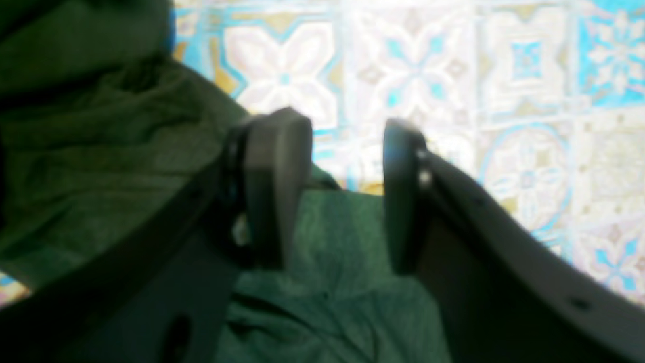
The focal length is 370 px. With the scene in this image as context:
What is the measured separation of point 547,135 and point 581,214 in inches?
2.96

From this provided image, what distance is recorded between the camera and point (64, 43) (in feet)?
0.596

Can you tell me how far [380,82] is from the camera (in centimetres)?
23.9

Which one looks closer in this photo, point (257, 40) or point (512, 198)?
point (257, 40)

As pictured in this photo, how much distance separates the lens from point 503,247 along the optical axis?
64 mm

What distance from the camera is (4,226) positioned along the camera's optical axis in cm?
18.7

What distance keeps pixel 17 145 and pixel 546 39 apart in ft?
1.109

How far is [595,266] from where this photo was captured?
1.002ft

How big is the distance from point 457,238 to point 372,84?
0.181m

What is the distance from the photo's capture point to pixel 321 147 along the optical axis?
0.235 meters

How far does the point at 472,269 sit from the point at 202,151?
15.1cm

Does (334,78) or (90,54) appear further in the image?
(334,78)

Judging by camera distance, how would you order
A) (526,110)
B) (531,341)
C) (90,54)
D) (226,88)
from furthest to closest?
(526,110), (226,88), (90,54), (531,341)

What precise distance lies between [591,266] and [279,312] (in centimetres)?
26.1

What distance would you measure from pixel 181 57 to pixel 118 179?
0.078 m

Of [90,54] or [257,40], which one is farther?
[257,40]

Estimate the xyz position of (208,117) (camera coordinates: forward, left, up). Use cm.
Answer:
(19.0, 5.8, 3.3)

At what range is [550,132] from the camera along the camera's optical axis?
277 millimetres

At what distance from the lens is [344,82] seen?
23.3 centimetres

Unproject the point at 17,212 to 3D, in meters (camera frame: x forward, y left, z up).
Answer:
(0.185, 0.149, -0.015)

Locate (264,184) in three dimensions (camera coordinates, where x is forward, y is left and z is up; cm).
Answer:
(8.3, 1.3, -0.1)

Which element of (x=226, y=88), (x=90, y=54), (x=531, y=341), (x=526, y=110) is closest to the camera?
(x=531, y=341)

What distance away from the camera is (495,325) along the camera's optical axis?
65mm
